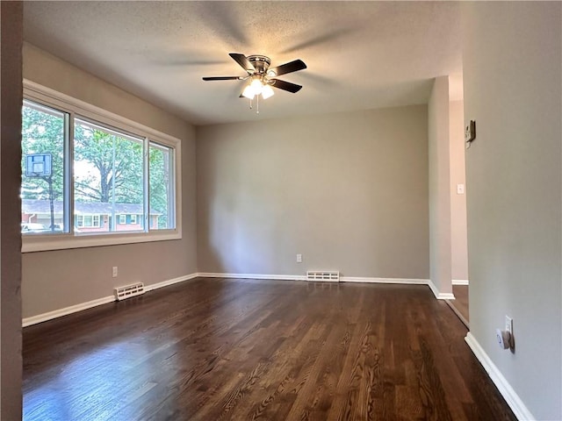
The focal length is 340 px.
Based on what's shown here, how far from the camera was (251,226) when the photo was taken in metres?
5.50

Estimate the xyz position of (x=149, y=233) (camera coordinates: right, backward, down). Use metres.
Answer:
(-1.77, -4.66, 0.31)

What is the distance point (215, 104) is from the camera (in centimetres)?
470

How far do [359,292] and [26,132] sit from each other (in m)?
3.88

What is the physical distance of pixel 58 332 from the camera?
2824mm

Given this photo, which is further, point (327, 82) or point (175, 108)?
point (175, 108)

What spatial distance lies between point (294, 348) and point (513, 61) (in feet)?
6.85

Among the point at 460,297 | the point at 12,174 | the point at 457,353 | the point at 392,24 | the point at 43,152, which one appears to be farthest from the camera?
the point at 460,297

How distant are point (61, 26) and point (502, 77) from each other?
10.3 ft

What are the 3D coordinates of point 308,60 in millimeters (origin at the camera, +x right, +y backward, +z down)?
(272, -3393, -1481)

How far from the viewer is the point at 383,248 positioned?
4.95 meters

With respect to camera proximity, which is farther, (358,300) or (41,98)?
(358,300)

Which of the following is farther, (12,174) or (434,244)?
(434,244)

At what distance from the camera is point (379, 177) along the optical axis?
5004 millimetres

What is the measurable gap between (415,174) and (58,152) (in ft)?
14.3

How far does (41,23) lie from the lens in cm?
270

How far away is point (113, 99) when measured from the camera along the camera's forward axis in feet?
13.2

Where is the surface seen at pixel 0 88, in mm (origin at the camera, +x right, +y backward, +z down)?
(-603, -742, -263)

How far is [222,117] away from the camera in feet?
17.6

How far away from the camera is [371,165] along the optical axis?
503 cm

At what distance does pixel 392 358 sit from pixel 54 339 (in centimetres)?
250

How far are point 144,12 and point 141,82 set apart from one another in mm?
1453

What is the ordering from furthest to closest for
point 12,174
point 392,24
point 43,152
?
point 43,152, point 392,24, point 12,174
